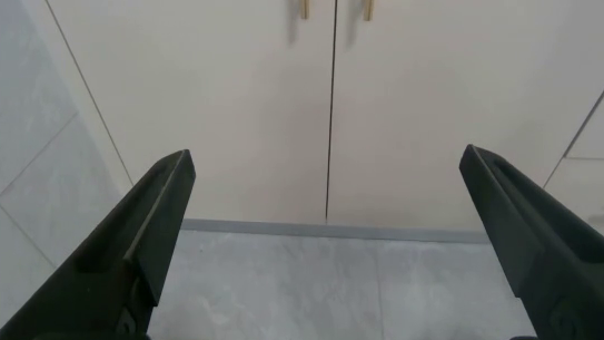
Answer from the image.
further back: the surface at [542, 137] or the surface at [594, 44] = The surface at [542, 137]
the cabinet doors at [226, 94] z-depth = 56.9 cm
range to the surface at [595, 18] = 46.7 cm
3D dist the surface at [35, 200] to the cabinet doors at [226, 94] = 32.8 cm
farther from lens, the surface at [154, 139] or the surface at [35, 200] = The surface at [154, 139]
